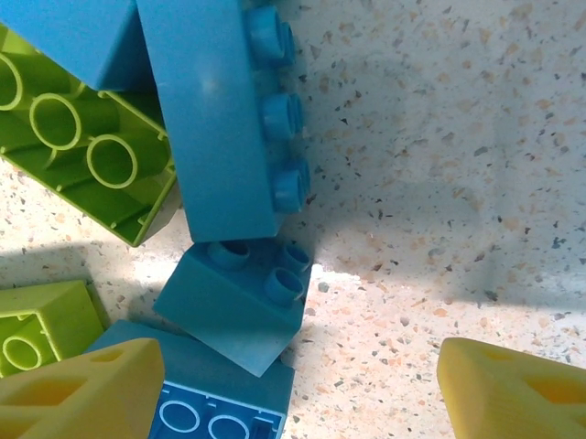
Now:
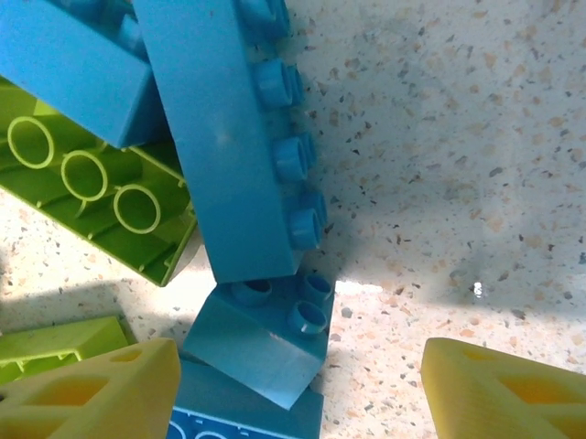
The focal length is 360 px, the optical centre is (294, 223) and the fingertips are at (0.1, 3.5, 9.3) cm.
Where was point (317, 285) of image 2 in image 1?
[296, 255]
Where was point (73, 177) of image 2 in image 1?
[43, 123]
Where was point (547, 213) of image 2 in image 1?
[526, 196]
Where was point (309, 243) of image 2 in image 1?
[292, 206]
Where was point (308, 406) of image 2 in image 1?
[278, 379]
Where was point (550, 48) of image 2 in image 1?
[544, 28]
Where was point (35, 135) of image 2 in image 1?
[2, 73]
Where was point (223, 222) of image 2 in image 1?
[204, 177]
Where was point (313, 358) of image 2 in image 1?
[287, 326]
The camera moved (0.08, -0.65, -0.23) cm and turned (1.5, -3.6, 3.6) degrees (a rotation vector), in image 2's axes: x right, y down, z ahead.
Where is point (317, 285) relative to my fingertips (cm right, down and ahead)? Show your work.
In image 1: (296, 255)
Lens distortion: small
With the camera's turn undone = (296, 255) rotated by (-1.5, 3.6, -3.6) degrees = (321, 264)
Shift in y = 264 - 285 = -21 px
Pixels from centre = 264 - 223 = 41 px
Depth = (focal length * move down - pixels from centre * move ahead) / shift = (360 * (-0.65) - 41 * (-0.23)) / (-21) = (-234 - (-9.43)) / (-21) = -224.57 / (-21) = 10.7 cm
Right of the camera = (x - centre x) * depth / focal length = (317 - 294) * 10.7 / 360 = 0.7 cm
Down from the camera = (y - centre y) * depth / focal length = (285 - 223) * 10.7 / 360 = 1.8 cm
From the fingertips = (right, down, depth) - fingertips = (0.7, 1.8, 10.7) - (0.1, 3.5, 9.3) = (0.6, -1.7, 1.4) cm
Between the fingers? no
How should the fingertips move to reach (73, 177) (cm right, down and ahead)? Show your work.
In image 1: (43, 123)
Lens distortion: small
With the camera's turn undone = (43, 123) rotated by (-1.5, 3.6, -3.6) degrees = (72, 151)
Shift in y = 151 - 177 = -26 px
Pixels from centre = 151 - 223 = -72 px
Depth = (focal length * move down - pixels from centre * move ahead) / shift = (360 * (-0.65) - (-72) * (-0.23)) / (-26) = (-234 - 16.56) / (-26) = -250.56 / (-26) = 9.6 cm
Right of the camera = (x - centre x) * depth / focal length = (73 - 294) * 9.6 / 360 = -5.9 cm
Down from the camera = (y - centre y) * depth / focal length = (177 - 223) * 9.6 / 360 = -1.2 cm
From the fingertips = (right, down, depth) - fingertips = (-5.9, -1.2, 9.6) - (0.1, 3.5, 9.3) = (-6.0, -4.7, 0.3) cm
Between the fingers? no
